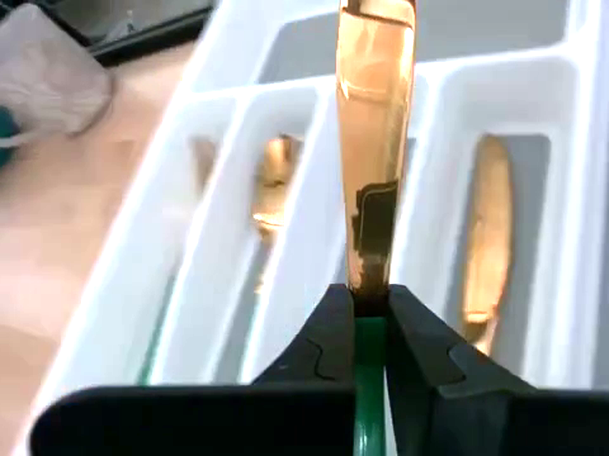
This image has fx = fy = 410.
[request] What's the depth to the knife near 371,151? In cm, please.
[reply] 7.6
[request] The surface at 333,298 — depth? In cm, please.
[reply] 9.4
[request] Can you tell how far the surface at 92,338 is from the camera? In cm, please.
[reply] 24.2
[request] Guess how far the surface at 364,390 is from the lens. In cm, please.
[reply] 8.7
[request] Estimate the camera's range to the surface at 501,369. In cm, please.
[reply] 6.3
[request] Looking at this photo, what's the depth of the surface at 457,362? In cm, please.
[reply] 6.4
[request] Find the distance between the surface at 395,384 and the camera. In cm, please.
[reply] 7.8
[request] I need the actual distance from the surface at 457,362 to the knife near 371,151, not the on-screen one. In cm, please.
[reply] 3.9
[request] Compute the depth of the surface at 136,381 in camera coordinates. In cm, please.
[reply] 25.5
